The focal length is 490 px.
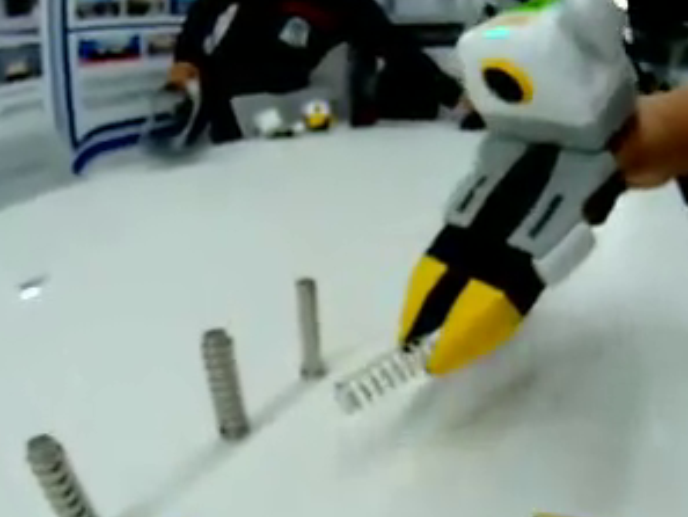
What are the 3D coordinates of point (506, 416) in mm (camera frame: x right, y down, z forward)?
(84, 81, 236)

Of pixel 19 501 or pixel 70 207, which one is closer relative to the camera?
pixel 19 501

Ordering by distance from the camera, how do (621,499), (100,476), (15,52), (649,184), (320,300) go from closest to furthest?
1. (621,499)
2. (100,476)
3. (649,184)
4. (320,300)
5. (15,52)

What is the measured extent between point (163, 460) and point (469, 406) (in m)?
0.16

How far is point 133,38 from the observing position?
7.071ft

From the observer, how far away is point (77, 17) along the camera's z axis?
6.127ft

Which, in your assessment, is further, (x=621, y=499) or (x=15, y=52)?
(x=15, y=52)

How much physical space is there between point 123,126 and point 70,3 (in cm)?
70.5

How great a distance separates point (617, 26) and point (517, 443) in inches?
7.90

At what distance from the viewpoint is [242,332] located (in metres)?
0.33

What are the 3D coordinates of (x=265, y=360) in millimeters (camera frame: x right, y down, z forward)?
(-49, 63, 298)

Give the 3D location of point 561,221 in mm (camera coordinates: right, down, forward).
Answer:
(96, -18, 202)

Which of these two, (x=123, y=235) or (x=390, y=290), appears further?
(x=123, y=235)

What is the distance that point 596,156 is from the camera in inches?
8.07

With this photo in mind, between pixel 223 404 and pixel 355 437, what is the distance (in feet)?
0.22

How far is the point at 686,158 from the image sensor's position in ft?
0.73

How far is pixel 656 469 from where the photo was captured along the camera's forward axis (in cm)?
18.3

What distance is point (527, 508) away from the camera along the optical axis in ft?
0.58

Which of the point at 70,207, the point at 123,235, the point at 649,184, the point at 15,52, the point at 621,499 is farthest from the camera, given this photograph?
the point at 15,52

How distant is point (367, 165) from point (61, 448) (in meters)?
0.81

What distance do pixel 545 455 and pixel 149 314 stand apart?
30.0 cm

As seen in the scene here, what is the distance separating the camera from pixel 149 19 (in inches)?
86.79

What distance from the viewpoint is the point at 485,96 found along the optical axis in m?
0.23
